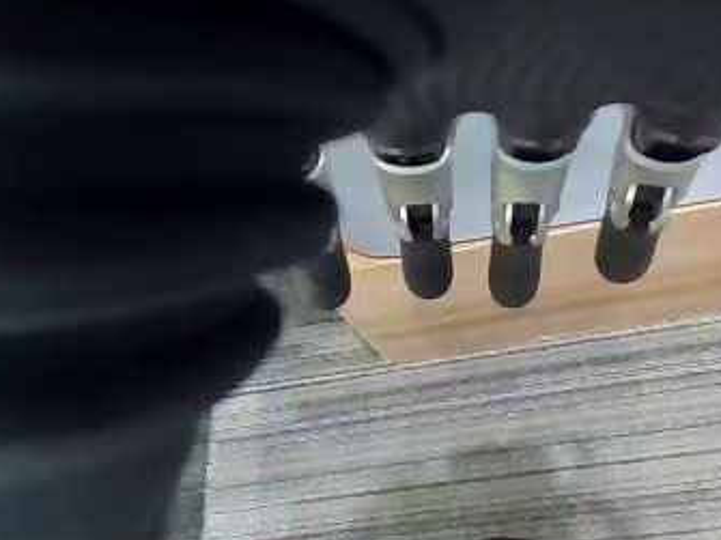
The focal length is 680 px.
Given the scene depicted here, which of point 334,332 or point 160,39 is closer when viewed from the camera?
point 160,39

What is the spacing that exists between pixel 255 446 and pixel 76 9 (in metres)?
0.639

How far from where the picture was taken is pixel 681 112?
0.116m

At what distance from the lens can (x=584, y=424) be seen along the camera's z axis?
1.895 ft

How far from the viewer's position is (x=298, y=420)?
659mm

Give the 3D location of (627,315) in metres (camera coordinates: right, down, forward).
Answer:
(0.238, 0.040, 0.584)

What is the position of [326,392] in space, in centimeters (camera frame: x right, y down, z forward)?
(-3.3, 12.1, 66.0)

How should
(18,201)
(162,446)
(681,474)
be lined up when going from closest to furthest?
(18,201) < (162,446) < (681,474)

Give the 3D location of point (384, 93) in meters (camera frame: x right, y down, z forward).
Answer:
(0.003, -0.022, 0.087)

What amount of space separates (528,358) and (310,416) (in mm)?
217

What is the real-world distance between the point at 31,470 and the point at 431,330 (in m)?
0.533

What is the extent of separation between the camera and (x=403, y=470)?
0.602 metres

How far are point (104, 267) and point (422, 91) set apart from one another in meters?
0.057

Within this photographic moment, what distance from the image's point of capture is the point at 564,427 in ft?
1.904

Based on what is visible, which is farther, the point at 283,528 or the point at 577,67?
the point at 283,528

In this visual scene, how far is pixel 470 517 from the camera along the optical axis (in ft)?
1.849

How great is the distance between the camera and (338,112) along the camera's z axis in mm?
82

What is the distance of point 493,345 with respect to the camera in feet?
2.049

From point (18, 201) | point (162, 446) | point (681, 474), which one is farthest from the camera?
point (681, 474)

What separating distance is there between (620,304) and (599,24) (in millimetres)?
516

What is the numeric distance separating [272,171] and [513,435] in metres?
0.553

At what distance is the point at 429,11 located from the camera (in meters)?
0.080

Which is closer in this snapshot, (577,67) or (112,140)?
(112,140)
